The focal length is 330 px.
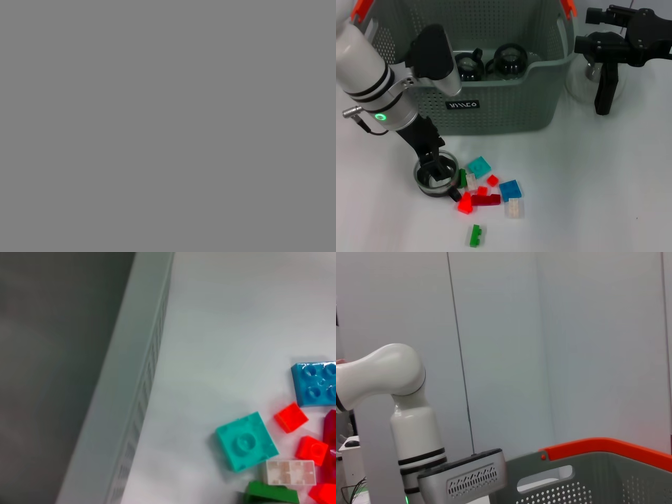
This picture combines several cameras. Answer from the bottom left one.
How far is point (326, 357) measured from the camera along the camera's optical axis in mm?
252

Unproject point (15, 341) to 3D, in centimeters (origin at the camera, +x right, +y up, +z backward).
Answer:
(-11.2, 2.7, -24.5)

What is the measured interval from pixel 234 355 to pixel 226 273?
71mm

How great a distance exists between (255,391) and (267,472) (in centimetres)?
5.8

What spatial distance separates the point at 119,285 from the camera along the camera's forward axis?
260 mm

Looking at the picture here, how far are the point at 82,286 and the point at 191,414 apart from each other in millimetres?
131

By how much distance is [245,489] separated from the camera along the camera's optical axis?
0.223 m

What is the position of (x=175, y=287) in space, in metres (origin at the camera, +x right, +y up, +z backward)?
(0.006, 0.072, -0.265)

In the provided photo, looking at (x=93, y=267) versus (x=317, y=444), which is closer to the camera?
(x=317, y=444)

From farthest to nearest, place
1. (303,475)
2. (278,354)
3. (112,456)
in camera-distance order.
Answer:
(278,354)
(303,475)
(112,456)

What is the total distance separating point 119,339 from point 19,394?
0.580 ft

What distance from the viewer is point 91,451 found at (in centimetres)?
7.6

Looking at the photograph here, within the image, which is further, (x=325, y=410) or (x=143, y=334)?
(x=325, y=410)

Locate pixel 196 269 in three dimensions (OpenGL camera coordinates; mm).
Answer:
(23, 88, -270)

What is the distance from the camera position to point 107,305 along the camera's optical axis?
255mm

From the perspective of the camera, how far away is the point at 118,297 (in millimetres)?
257

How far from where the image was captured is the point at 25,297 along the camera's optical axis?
0.255m

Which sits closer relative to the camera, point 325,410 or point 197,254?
point 325,410

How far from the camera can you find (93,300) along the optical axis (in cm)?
25.6

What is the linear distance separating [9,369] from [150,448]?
0.379 feet

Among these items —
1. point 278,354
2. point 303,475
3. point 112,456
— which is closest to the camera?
point 112,456

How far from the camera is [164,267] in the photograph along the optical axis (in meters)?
0.092

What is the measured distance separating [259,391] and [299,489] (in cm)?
7.0
